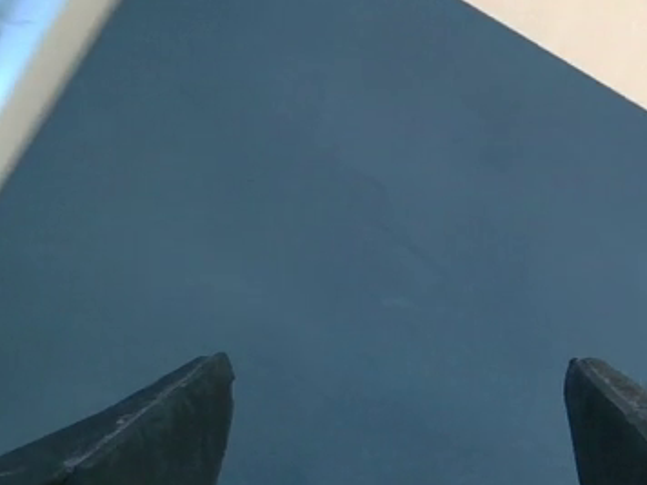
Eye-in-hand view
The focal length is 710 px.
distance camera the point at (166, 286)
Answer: 27.9 centimeters.
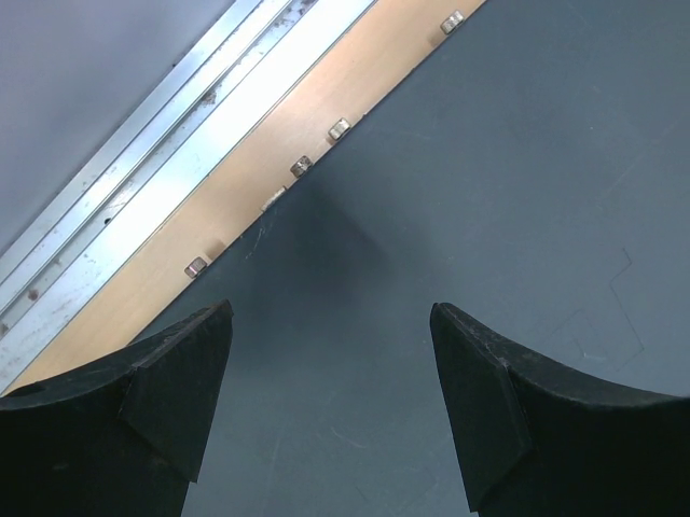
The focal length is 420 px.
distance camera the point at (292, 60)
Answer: 22.1 centimeters.
